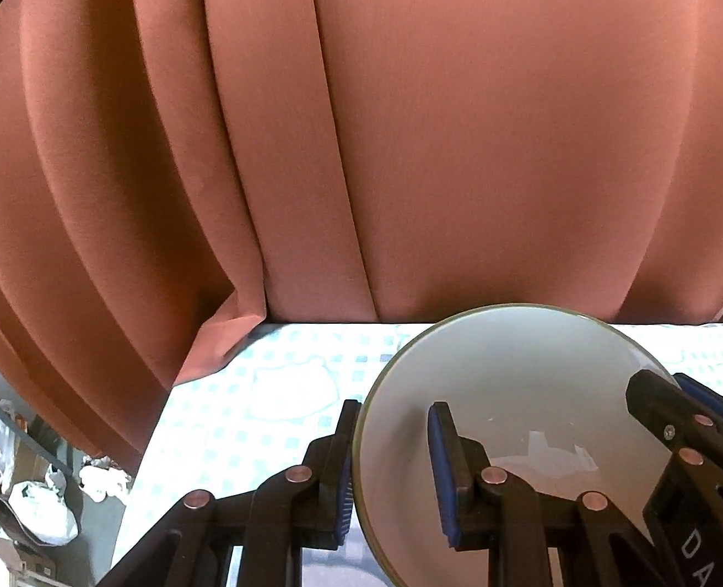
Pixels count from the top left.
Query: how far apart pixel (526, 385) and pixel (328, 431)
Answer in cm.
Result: Somewhere around 25 cm.
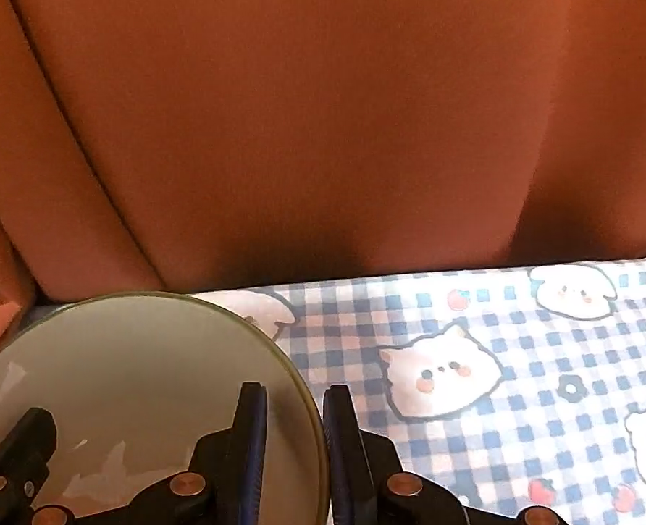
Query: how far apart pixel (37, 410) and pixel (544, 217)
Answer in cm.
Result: Somewhere around 43 cm.
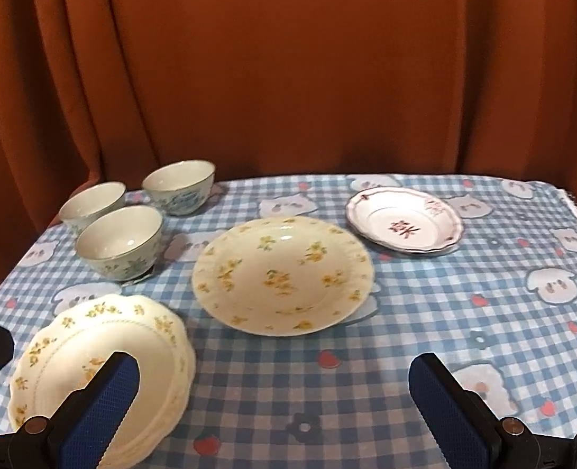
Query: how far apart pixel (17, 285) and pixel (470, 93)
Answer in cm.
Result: Somewhere around 92 cm.
